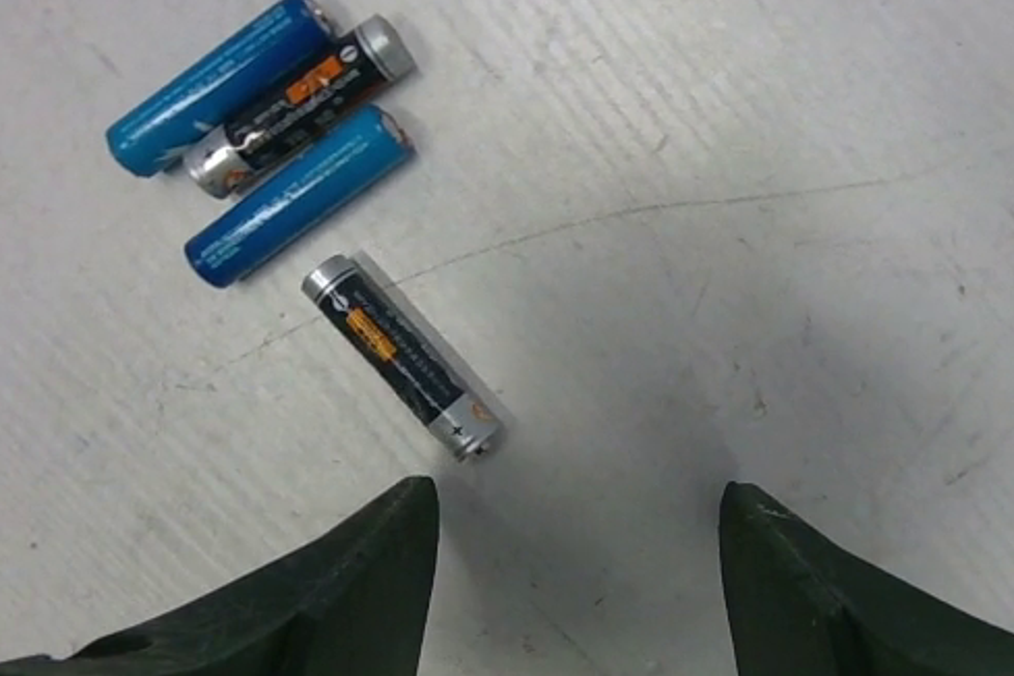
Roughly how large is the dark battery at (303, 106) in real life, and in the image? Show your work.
Actual span: about 4.3 cm
Edges: (198, 182), (400, 37)
Span in pixels = sqrt((400 - 198)^2 + (182 - 37)^2) = 249 px
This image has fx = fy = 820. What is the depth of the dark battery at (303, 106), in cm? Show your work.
Depth = focal length * actual span / span in pixels = 820 * 4.3 / 249 = 14.2 cm
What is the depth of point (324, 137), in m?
0.138
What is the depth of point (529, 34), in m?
0.137
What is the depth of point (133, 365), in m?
0.155
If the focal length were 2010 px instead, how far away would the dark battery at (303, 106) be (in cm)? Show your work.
Depth = focal length * actual span / span in pixels = 2010 * 4.3 / 249 = 34.7 cm
